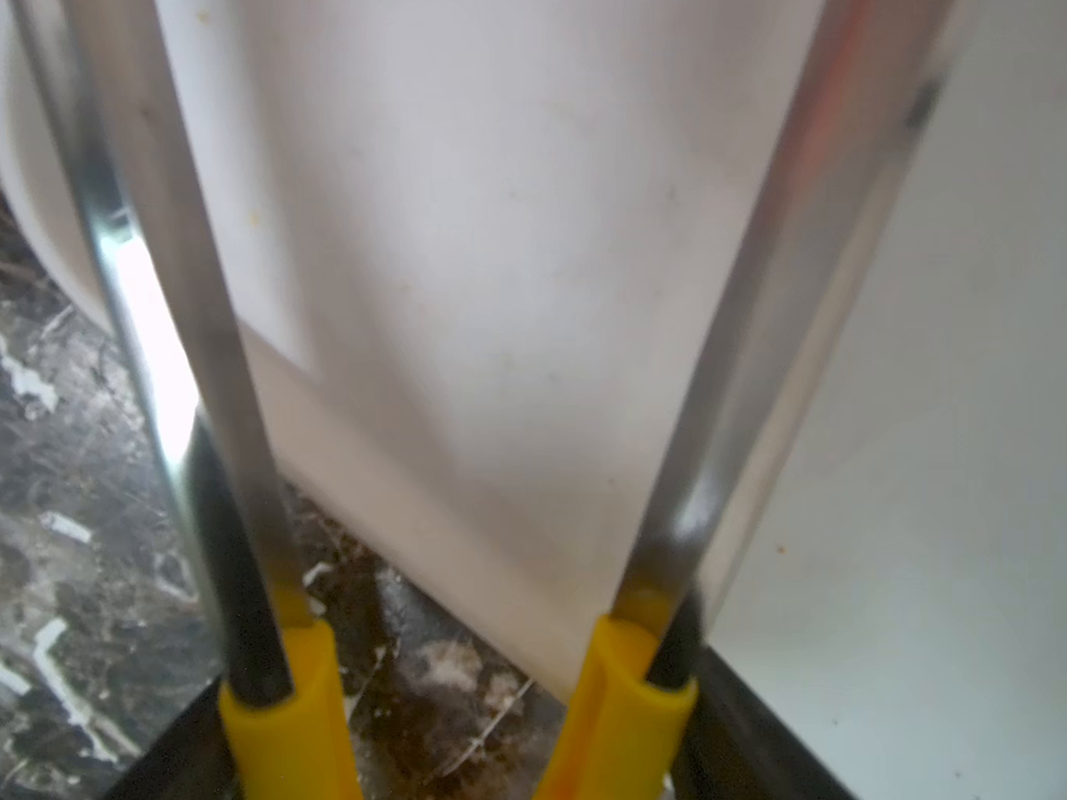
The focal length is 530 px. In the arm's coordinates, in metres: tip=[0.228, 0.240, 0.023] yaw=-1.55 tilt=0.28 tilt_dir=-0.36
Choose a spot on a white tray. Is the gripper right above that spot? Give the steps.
White tray: pixel (483, 161)
Spot straight below the gripper: (470, 625)
Error right in the picture ≈ 0.002 m
Error up in the picture ≈ 0.082 m
Picture right, in the arm's axes = (cos(yaw), sin(yaw)) = (cos(-1.55), sin(-1.55)) = (0.021, -1.000)
Picture up, in the arm's axes = (-sin(yaw), cos(yaw)) = (1.000, 0.021)
Move = error right × picture right + error up × picture up = 0.002 × (0.021, -1.000) + 0.082 × (1.000, 0.021) = (0.082, 0.000) m
New position = tip + move = (0.228, 0.240) + (0.082, 0.000) = (0.310, 0.240) m
Length of the move = √(0.082² + 0.000²) = 0.082 m
Lined up (within 0.02 m)? 0.082 ≥ 0.02, so no
